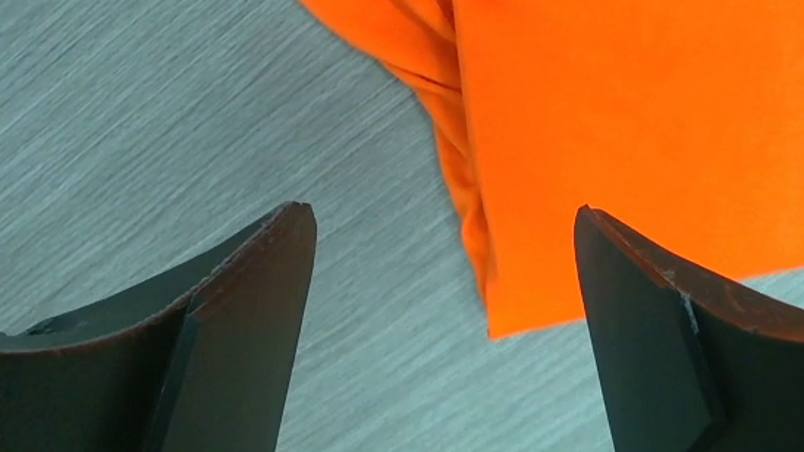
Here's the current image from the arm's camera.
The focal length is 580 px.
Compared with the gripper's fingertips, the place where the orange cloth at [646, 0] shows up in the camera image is higher.
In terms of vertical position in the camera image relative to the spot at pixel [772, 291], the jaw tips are further up.
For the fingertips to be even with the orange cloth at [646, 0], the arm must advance 0.09 meters.
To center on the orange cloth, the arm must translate right.
